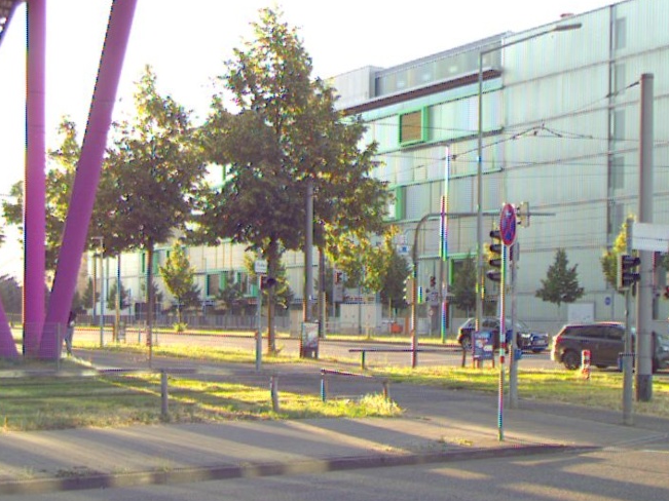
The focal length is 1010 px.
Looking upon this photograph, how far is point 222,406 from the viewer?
51.2ft

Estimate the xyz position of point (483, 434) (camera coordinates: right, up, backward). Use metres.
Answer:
(1.99, -2.42, -13.98)

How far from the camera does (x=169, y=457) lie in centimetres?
1072

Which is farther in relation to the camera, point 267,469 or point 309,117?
point 309,117

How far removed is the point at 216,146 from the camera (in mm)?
39911

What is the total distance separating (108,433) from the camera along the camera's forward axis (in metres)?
12.2

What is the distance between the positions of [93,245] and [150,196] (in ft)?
11.8

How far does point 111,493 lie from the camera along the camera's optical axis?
9.03 meters

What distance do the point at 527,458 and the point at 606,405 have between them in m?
8.02

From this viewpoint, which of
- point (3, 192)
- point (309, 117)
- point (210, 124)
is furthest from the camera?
point (3, 192)

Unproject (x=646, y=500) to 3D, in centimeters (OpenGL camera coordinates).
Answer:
(275, -216, -928)

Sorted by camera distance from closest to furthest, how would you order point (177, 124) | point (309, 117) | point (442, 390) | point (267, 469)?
point (267, 469)
point (442, 390)
point (309, 117)
point (177, 124)

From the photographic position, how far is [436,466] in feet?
37.1

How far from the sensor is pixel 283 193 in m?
37.6

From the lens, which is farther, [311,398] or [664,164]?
[664,164]

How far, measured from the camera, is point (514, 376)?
2513 centimetres

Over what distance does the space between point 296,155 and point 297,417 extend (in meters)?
24.2

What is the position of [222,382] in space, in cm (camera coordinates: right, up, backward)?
(-249, -277, -2189)

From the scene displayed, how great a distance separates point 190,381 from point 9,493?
12956mm

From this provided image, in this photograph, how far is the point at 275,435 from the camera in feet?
42.2

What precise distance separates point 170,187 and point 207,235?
28.6 ft

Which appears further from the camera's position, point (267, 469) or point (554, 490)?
point (267, 469)

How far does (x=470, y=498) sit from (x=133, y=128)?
45216 mm
